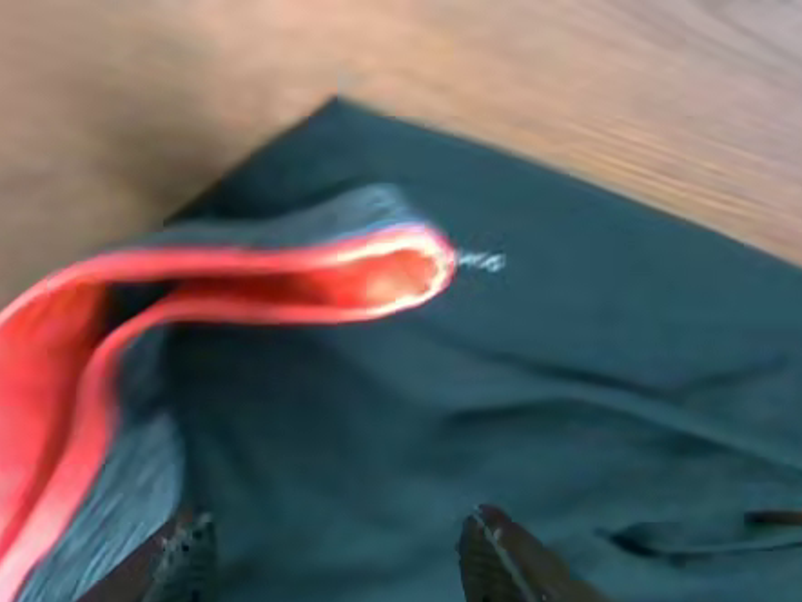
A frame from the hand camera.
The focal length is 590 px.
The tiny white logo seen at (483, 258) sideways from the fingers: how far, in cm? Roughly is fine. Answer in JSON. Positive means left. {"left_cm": -7}
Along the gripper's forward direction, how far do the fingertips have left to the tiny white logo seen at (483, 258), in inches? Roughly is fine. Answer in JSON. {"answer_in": 8}
